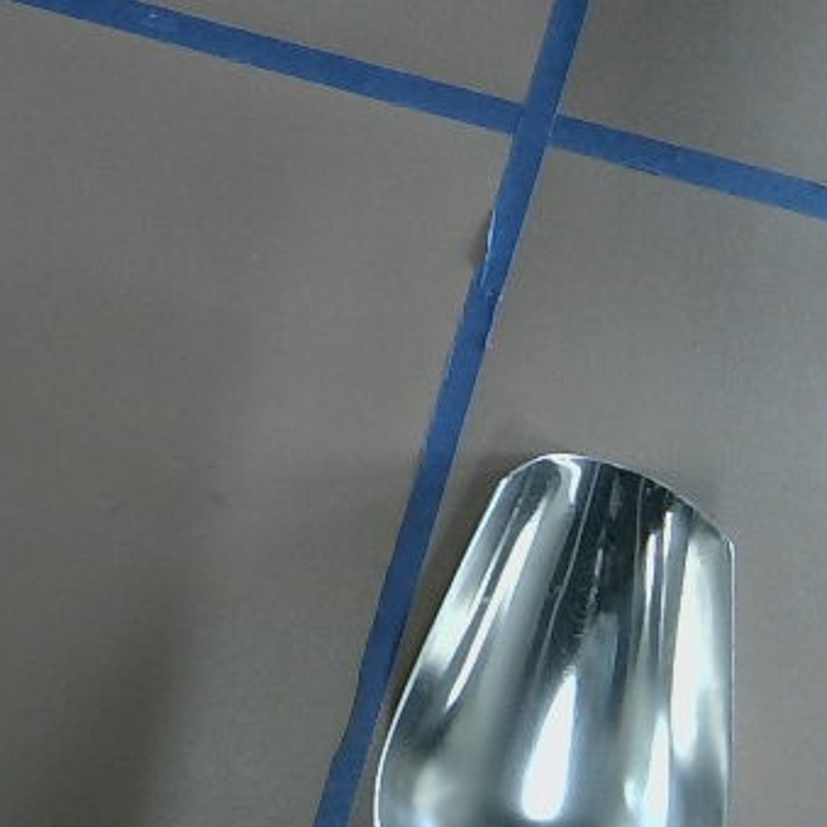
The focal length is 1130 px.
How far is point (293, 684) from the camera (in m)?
0.353
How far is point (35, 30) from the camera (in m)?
0.352
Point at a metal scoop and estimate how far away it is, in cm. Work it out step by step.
Location: (564, 711)
Edge pixels: (393, 714), (730, 714)
Apparent span = 730 - 393 = 337 px
Physical span ≈ 9.8 cm
Distance = focal length * physical span / apparent span = 1130 * 9.8 / 337 = 32.9 cm
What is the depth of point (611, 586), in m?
0.333
